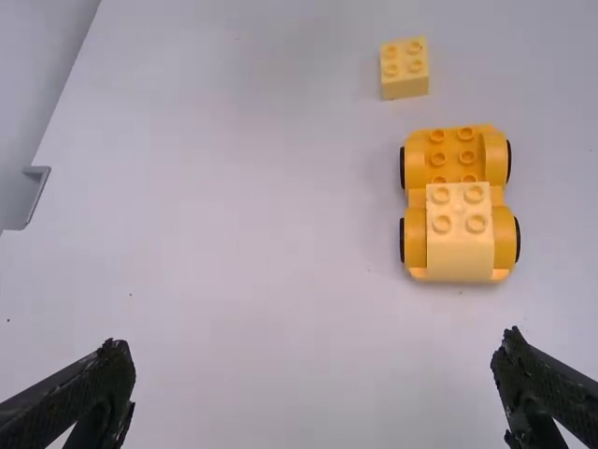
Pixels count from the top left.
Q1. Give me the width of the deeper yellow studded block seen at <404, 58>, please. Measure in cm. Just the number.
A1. 3

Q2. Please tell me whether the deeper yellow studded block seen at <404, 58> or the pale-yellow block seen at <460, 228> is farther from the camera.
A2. deeper yellow studded block

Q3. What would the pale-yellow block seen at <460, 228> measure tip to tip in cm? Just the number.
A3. 5

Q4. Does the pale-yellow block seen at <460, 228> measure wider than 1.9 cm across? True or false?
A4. true

